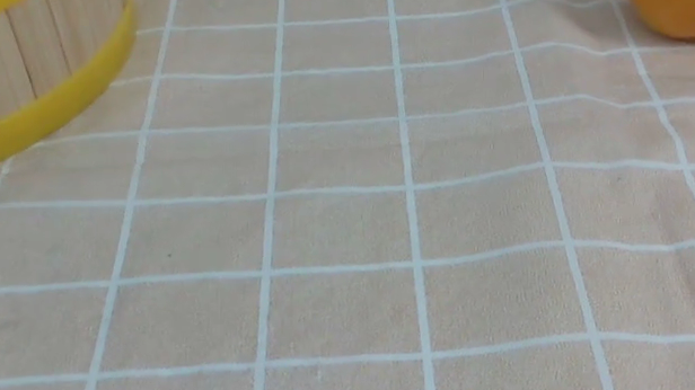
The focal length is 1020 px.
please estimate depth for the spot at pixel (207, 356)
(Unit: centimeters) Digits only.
30.2

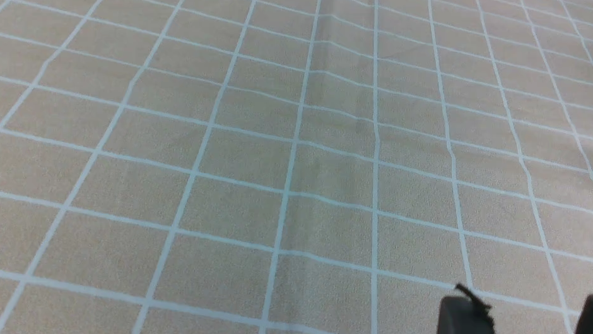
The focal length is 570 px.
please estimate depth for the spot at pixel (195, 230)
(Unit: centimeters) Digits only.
26.6

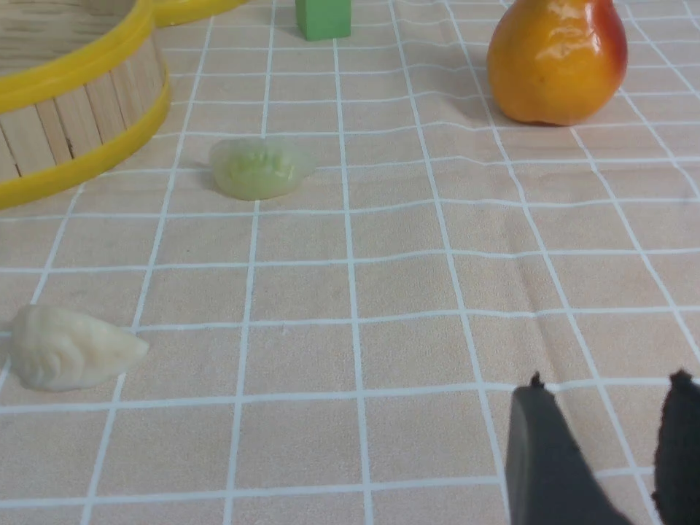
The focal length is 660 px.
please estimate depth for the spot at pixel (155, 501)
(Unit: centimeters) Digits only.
23.4

